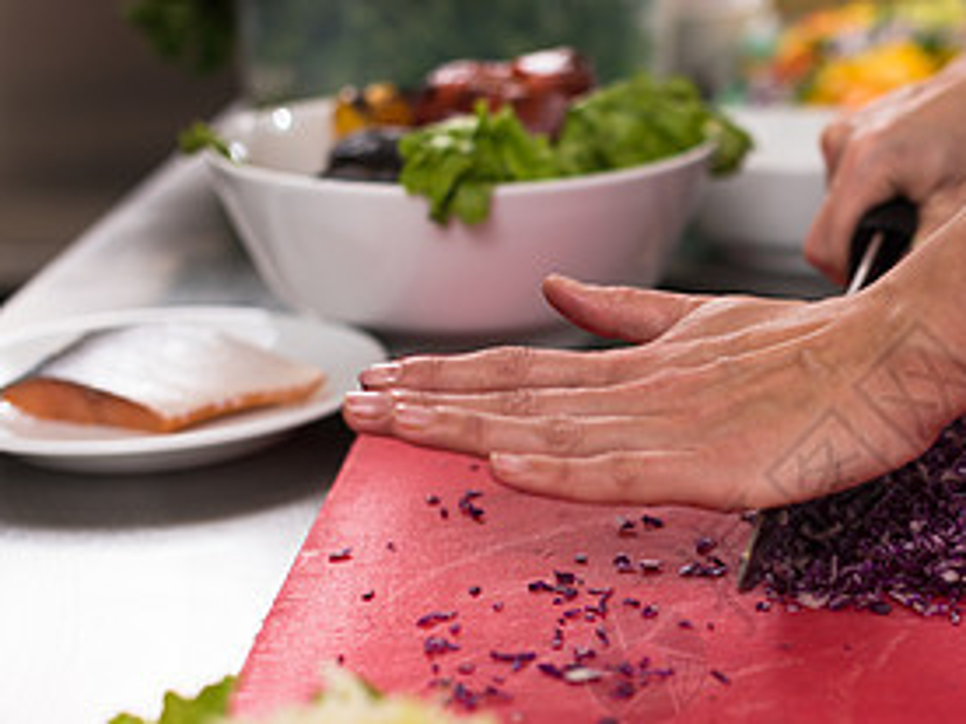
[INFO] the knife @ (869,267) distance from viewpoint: 0.94 metres
